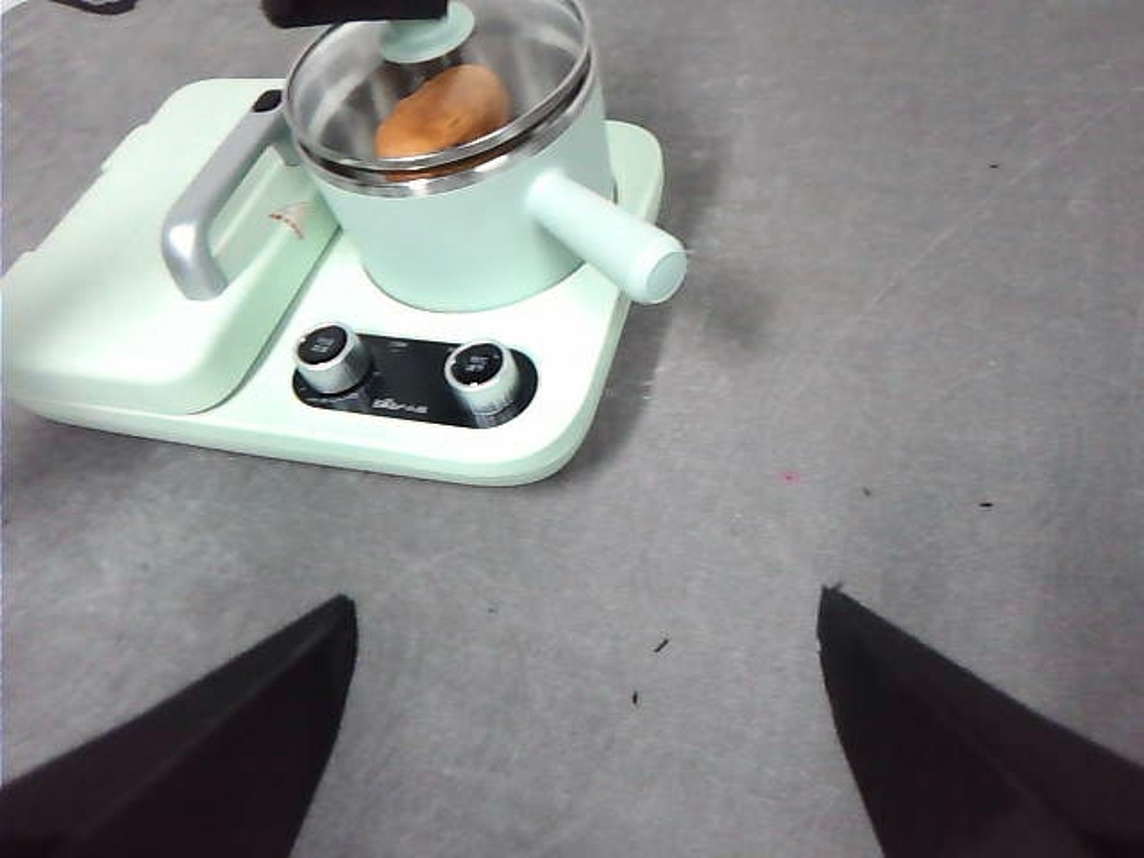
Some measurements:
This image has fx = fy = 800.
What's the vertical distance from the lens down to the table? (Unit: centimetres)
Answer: about 36.0 centimetres
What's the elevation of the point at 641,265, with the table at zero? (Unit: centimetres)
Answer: about 12.0 centimetres
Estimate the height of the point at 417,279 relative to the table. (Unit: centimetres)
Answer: about 8.1 centimetres
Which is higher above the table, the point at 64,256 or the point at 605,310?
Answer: the point at 64,256
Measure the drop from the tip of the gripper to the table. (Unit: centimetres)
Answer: about 24.4 centimetres
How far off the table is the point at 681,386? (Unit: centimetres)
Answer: about 0.0 centimetres
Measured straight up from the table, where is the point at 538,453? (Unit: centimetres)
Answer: about 5.1 centimetres
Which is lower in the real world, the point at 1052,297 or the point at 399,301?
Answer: the point at 1052,297
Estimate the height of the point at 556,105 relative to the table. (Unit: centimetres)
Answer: about 14.5 centimetres
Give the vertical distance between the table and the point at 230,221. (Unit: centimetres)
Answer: about 10.6 centimetres
